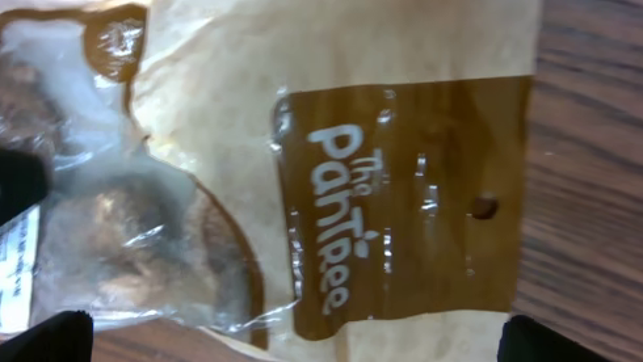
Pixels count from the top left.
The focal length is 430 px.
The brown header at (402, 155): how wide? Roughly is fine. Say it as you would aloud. Seven centimetres
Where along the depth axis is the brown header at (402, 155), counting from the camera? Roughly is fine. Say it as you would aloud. Twelve centimetres
